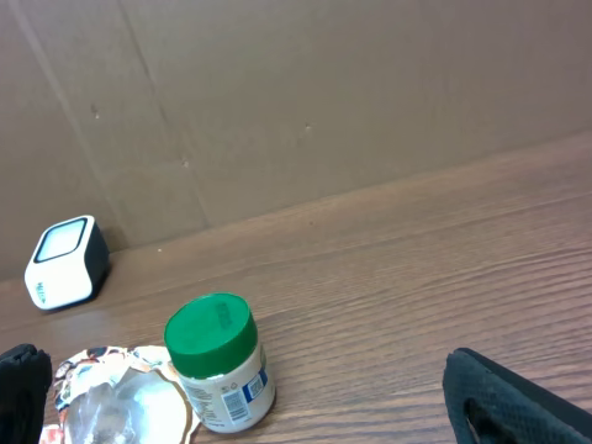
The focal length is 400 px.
Rotate this image 180 degrees: would the barcode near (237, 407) then appear lower than the green Knorr lid?
no
If the photo is rotated 90 degrees clockwise, which ends up farther right: the barcode or the green Knorr lid?
the green Knorr lid
